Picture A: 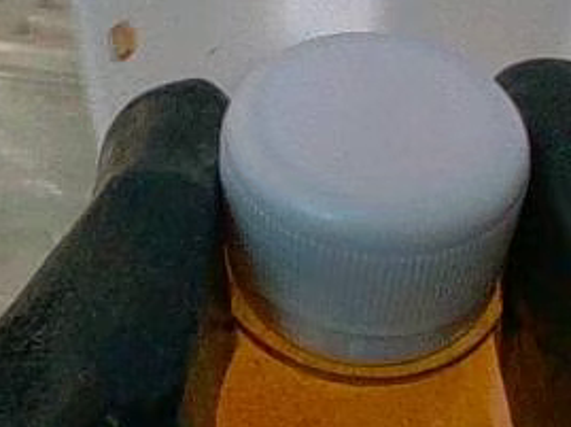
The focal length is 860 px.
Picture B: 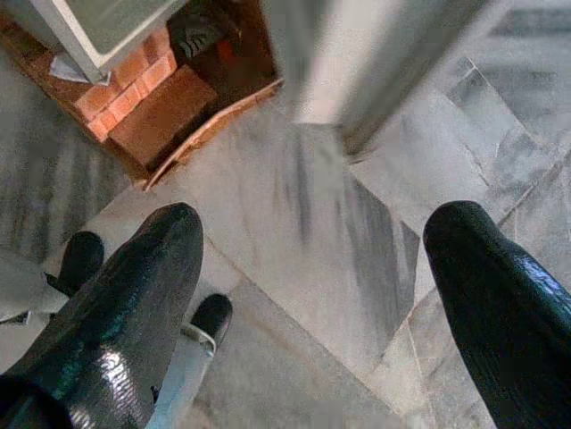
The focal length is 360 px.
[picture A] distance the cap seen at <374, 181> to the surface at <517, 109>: 0.7 inches.
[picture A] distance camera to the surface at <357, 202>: 2.7 inches.
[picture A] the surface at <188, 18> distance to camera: 10.6 inches.
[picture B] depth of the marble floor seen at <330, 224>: 29.4 inches.
